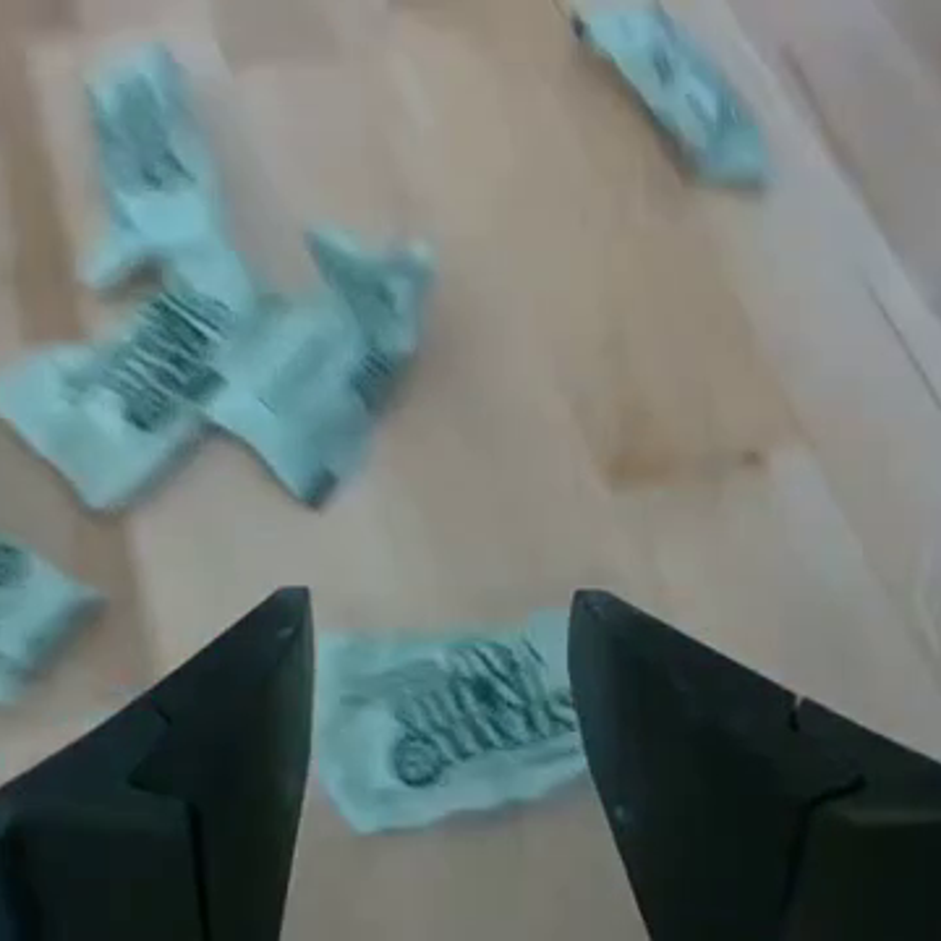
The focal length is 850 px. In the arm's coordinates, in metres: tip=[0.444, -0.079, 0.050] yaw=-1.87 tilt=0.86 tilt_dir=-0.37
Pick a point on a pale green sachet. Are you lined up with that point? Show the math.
Pale green sachet: pixel (665, 61)
Where the gripper would land if it went straight down: (417, 689)
Offset right in the picture ≈ 0.060 m
Offset up in the picture ≈ 0.144 m
Picture right, in the arm's axes = (cos(yaw), sin(yaw)) = (cos(-1.87), sin(-1.87)) = (-0.295, -0.956)
Picture up, in the arm's axes = (-sin(yaw), cos(yaw)) = (0.956, -0.295)
Move = offset right · picture right + offset up · picture up = 0.060 · (-0.295, -0.956) + 0.144 · (0.956, -0.295) = (0.120, -0.100) m
Target = tip + move = (0.444, -0.079) + (0.120, -0.100) = (0.564, -0.179) m
Distance to move = √(0.120² + (-0.100)²) = 0.156 m
Lined up (within 0.02 m)? 0.156 ≥ 0.02, so no
